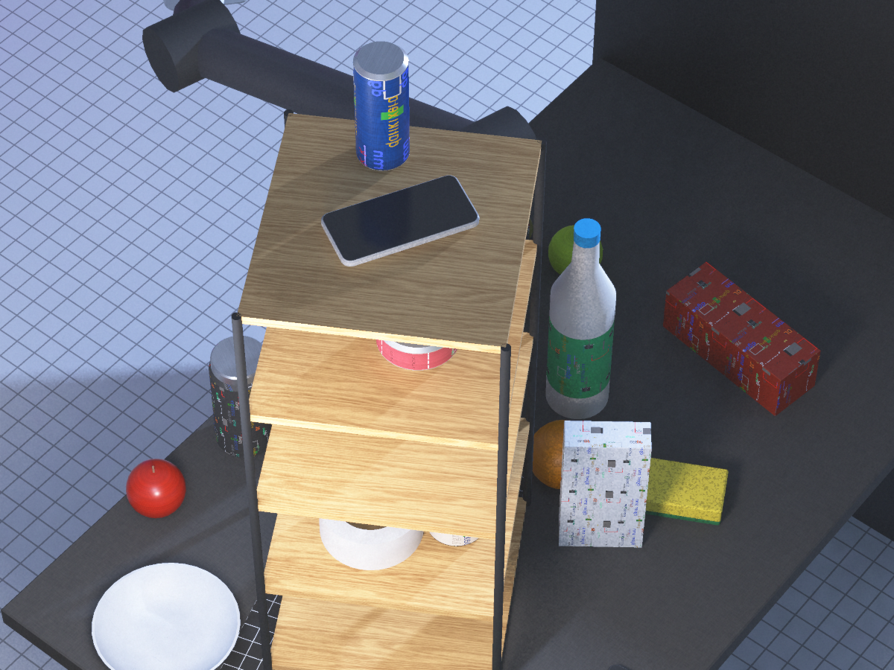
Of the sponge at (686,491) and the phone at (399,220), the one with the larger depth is the sponge.
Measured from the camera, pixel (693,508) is 3.18 m away.
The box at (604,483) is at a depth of 3.08 m.
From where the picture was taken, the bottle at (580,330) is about 3.16 m away.
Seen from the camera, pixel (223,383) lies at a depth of 3.15 m.
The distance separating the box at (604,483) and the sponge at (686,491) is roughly 0.15 m.
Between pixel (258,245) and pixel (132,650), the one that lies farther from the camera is pixel (132,650).
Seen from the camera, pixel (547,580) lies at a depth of 3.15 m.
